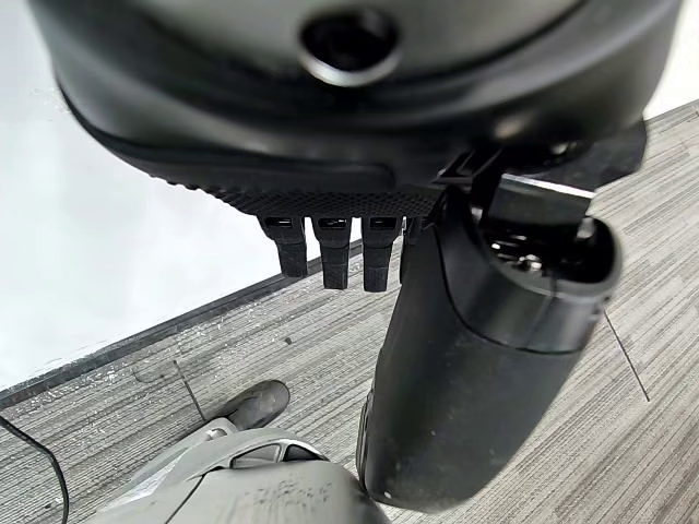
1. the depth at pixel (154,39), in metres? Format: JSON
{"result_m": 0.041}
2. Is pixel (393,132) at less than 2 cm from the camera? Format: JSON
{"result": false}
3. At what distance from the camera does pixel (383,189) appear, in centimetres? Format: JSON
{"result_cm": 6.3}
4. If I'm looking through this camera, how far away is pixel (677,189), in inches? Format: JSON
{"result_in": 40.9}
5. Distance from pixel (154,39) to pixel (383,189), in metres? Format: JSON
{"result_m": 0.039}
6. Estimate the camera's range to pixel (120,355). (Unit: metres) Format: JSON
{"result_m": 0.501}
